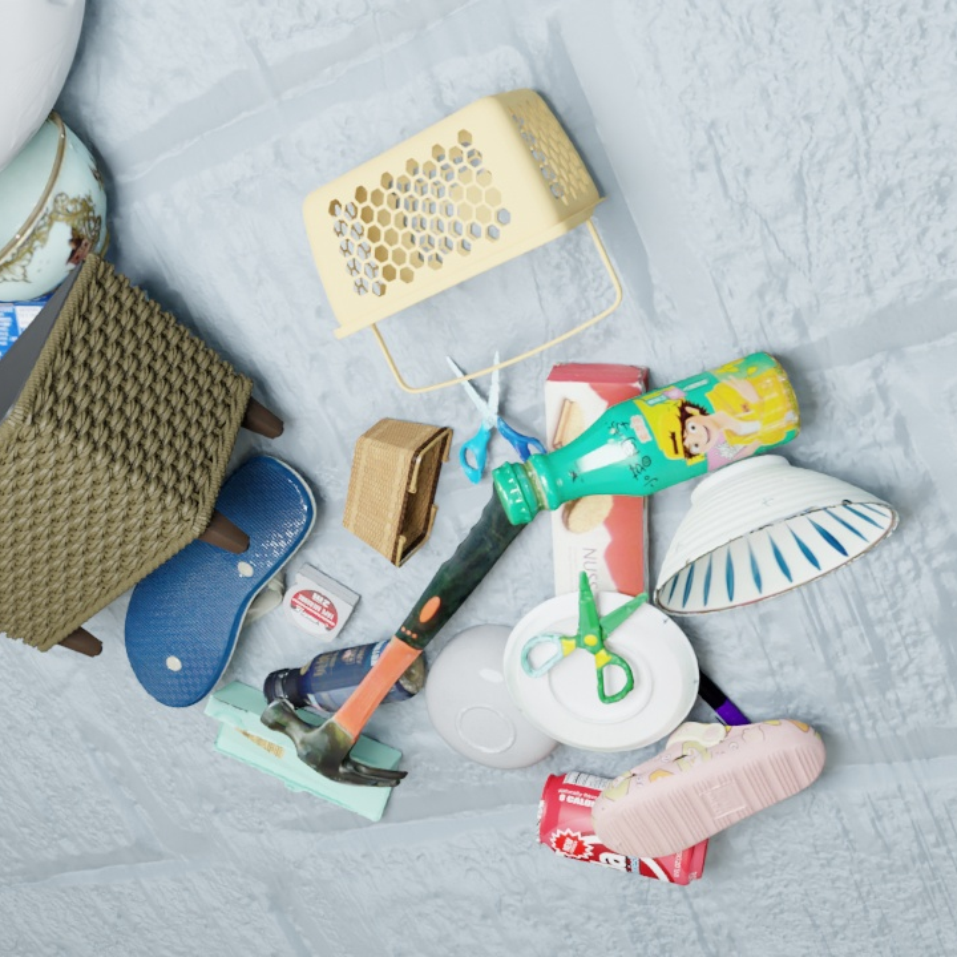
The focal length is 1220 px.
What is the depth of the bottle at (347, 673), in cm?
112.1
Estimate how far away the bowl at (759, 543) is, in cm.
87.8
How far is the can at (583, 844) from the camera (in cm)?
107.0
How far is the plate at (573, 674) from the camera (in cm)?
98.1
